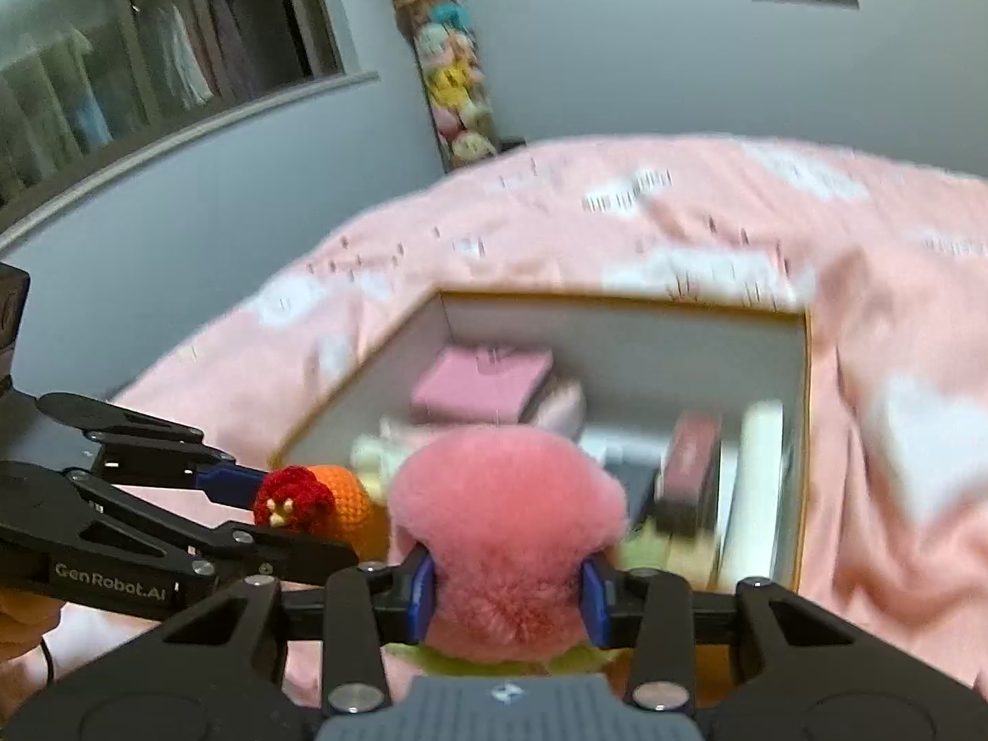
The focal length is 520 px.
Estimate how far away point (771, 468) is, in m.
0.28
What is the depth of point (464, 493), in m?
0.13
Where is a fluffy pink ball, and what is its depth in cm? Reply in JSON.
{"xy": [504, 506], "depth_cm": 12.4}
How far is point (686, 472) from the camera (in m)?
0.26
